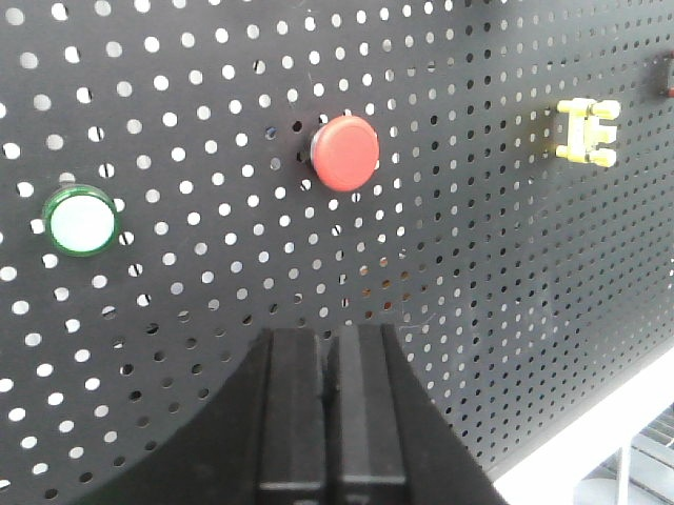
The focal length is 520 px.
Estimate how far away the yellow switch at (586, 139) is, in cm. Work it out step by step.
Actual size ≈ 4.3 cm
Edge pixels: (585, 162), (589, 99)
Size in pixels = √((589 − 585)² + (162 − 99)²) = 63 px
Depth = focal length × actual size ÷ size in pixels = 520 × 4.3 ÷ 63 = 35.5 cm
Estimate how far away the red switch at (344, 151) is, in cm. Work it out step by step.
Actual size ≈ 3.7 cm
Edge pixels: (344, 116), (344, 190)
Size in pixels = 190 − 116 = 74 px
Depth = focal length × actual size ÷ size in pixels = 520 × 3.7 ÷ 74 = 26.0 cm
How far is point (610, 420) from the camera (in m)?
0.520
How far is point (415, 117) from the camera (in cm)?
30.9
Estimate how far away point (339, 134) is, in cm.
25.8
